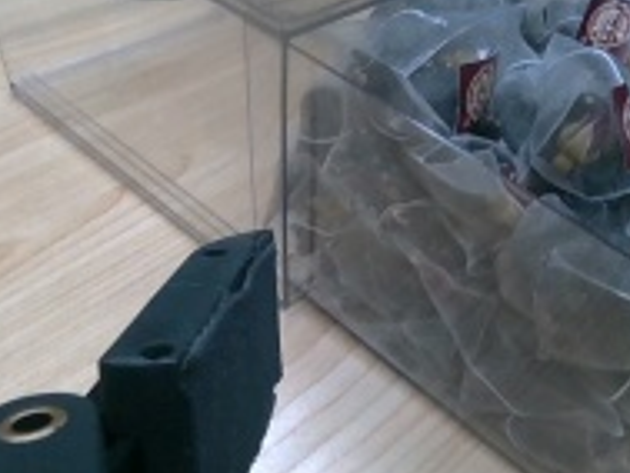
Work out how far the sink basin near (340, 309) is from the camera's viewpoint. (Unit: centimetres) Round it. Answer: no sink basin in view
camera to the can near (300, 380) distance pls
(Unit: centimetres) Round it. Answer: can not found
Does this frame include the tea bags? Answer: yes
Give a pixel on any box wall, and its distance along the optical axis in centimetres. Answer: (371, 161), 21 cm
